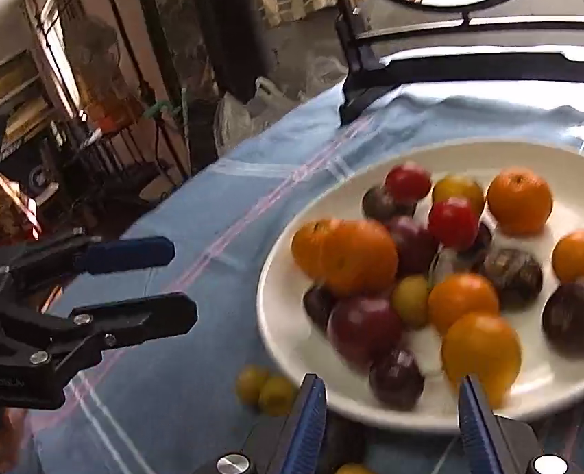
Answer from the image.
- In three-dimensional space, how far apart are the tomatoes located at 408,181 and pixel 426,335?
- 0.115 meters
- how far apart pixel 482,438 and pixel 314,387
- 0.049 meters
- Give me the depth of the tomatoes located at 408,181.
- 0.285 meters
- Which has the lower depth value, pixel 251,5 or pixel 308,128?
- Pixel 308,128
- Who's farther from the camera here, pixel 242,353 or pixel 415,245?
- Pixel 242,353
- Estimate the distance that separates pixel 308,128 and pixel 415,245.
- 0.385 meters
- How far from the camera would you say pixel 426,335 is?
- 0.219 meters
